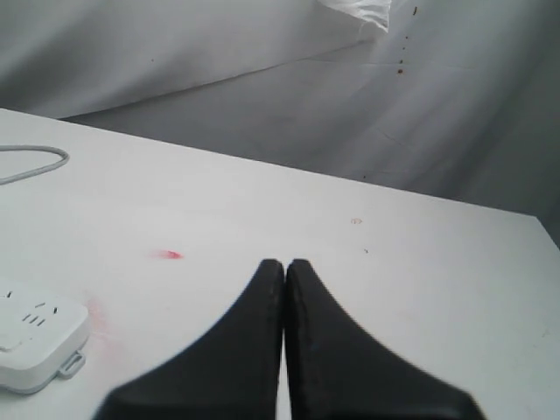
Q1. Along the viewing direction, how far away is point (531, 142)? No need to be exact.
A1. About 95 cm.

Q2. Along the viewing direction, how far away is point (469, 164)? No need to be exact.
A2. About 101 cm.

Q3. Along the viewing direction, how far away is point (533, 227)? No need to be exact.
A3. About 66 cm.

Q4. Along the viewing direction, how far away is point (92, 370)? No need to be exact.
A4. About 33 cm.

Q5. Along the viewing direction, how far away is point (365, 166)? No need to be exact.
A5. About 104 cm.

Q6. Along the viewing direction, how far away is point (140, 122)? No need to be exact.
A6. About 100 cm.

